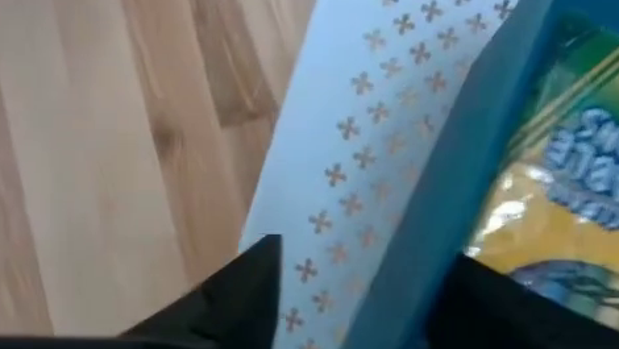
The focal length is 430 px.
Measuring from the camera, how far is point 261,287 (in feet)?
0.260

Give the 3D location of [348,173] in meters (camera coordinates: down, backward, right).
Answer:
(0.000, -0.140, 0.013)

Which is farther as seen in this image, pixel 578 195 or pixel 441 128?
pixel 441 128

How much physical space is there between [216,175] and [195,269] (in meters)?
0.061

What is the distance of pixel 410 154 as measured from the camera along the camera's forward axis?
141 millimetres

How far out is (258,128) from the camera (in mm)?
279

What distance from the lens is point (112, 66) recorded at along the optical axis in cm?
28.0

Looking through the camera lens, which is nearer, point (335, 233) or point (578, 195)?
point (578, 195)

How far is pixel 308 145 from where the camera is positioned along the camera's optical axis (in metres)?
0.140

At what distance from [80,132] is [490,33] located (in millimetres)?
247

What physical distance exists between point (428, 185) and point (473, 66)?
48 mm

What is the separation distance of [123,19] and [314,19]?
195mm

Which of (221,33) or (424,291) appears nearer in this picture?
(424,291)

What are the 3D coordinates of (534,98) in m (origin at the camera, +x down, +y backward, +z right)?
(-0.020, -0.111, 0.058)

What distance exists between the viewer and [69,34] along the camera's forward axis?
0.281 meters

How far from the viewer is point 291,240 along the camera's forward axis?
5.40 inches

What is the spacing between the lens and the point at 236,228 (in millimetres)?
272

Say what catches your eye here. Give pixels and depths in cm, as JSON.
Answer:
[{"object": "stand", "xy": [386, 96], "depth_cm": 14.2}]
